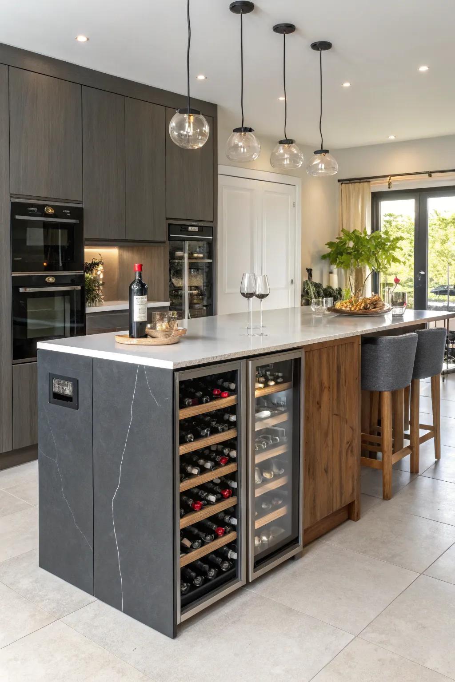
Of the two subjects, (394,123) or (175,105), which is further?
(394,123)

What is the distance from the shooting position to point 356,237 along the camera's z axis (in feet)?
24.5

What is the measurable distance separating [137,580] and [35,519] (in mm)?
1147

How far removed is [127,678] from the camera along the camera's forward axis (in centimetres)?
185

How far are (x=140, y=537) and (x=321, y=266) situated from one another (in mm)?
6243

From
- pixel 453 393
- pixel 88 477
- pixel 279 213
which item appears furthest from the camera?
pixel 279 213

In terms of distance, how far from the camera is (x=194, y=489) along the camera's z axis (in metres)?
2.22

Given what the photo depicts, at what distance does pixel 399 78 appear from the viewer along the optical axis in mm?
4633

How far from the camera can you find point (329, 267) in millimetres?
8016

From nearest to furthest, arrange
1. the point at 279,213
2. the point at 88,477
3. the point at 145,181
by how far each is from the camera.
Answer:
1. the point at 88,477
2. the point at 145,181
3. the point at 279,213

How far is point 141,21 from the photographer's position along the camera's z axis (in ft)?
11.4

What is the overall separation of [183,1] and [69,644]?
3.12m

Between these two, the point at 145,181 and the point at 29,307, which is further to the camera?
the point at 145,181

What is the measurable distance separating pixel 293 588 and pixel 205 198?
3817mm

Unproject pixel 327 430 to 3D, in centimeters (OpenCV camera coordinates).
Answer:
(47, 42, 277)

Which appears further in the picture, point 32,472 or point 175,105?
point 175,105

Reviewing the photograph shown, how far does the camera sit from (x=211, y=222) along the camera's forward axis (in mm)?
5516

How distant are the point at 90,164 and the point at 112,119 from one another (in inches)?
16.9

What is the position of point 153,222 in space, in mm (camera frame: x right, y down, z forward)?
(-608, -982, 4879)

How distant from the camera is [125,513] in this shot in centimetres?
216

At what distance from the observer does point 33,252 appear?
399 centimetres

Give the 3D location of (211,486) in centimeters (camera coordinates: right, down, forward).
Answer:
(-6, 56, 227)

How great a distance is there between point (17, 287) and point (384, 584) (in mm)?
2846
